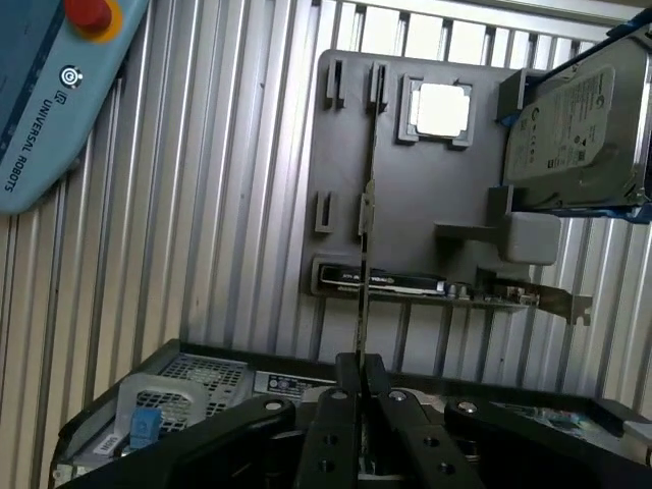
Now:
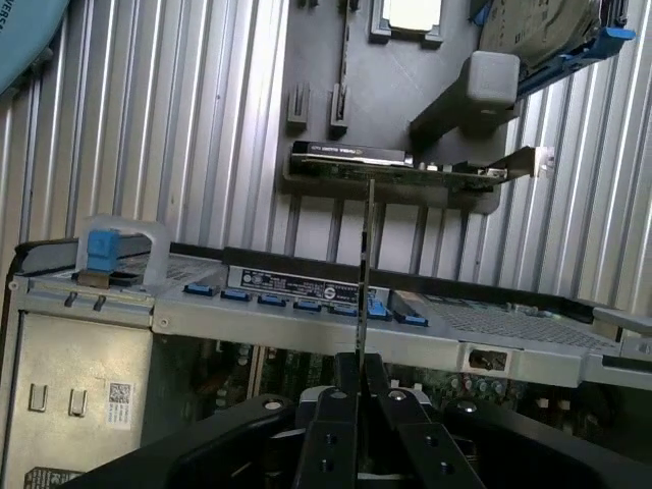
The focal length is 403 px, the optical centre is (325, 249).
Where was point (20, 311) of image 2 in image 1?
out of view
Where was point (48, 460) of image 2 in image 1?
out of view
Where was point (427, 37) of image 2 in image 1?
[454, 142]
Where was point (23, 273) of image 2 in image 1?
[68, 457]
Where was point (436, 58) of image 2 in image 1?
[462, 160]
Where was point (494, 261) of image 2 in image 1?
[518, 358]
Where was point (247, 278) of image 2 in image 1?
[273, 383]
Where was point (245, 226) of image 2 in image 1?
[269, 326]
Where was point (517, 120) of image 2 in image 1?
hidden
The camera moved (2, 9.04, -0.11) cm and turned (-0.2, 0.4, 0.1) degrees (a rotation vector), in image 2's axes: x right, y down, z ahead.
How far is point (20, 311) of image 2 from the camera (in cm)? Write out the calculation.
Match in image 1: out of view, so can't triangulate
Depth by eye: about 19.8 cm
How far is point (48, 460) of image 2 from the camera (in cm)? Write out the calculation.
Match in image 1: out of view, so can't triangulate
Depth by eye: about 20.7 cm
